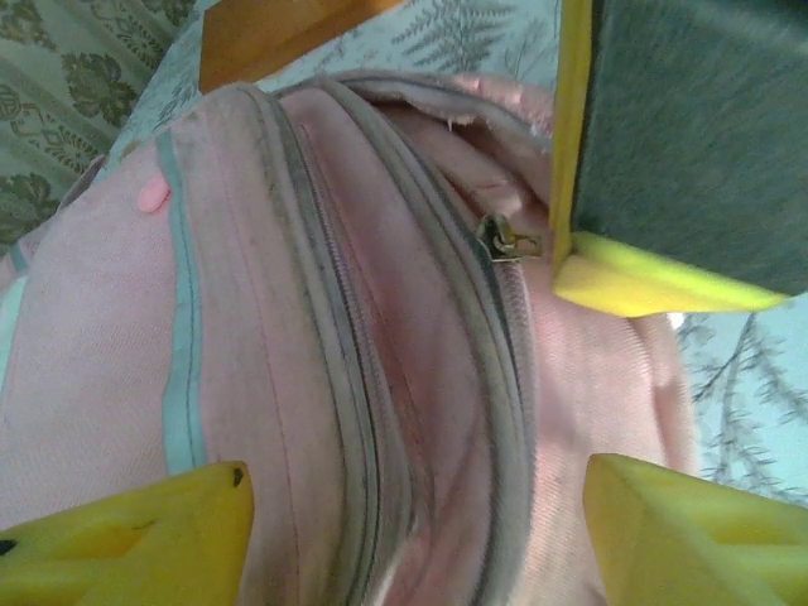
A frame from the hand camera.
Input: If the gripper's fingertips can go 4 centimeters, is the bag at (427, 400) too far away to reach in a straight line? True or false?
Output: false
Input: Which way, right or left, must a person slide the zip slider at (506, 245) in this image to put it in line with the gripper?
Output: left
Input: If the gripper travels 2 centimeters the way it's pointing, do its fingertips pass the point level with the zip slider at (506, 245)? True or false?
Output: false
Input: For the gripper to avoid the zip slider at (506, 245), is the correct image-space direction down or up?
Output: down
